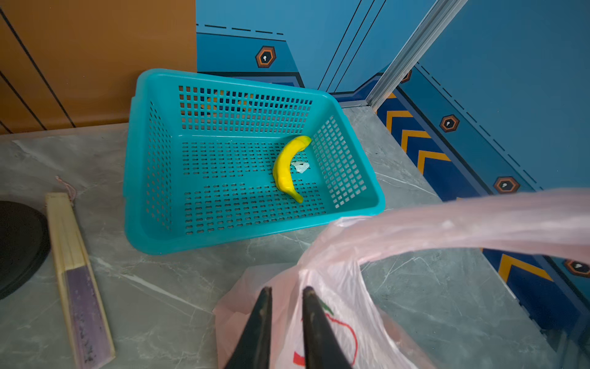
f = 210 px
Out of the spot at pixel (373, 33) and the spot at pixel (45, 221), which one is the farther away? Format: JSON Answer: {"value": "spot at pixel (373, 33)"}
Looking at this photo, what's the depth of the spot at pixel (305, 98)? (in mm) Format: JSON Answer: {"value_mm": 422}
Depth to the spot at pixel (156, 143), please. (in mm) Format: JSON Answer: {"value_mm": 297}
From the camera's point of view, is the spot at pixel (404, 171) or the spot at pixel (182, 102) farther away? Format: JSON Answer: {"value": "spot at pixel (404, 171)"}
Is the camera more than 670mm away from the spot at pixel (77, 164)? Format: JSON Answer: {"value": false}
